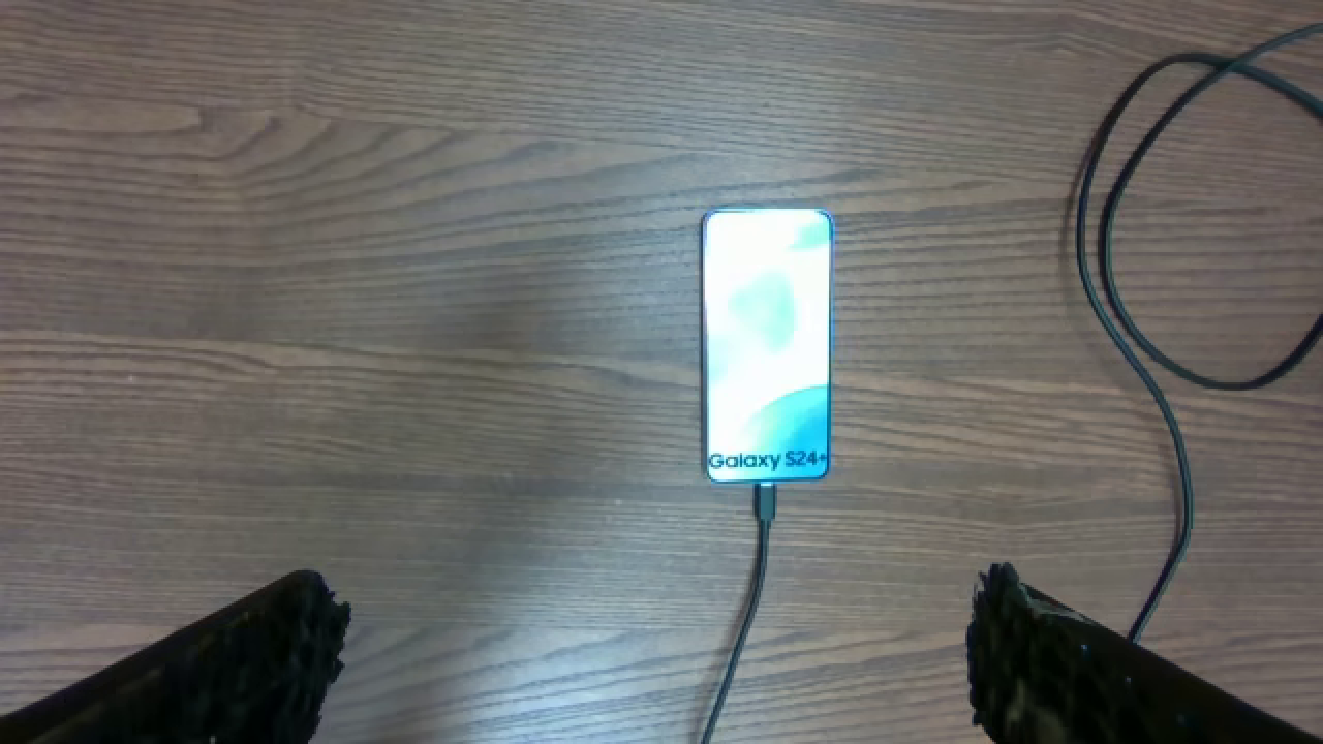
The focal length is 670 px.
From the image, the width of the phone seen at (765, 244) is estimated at 7.4 cm.
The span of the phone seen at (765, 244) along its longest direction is 15.7 cm.
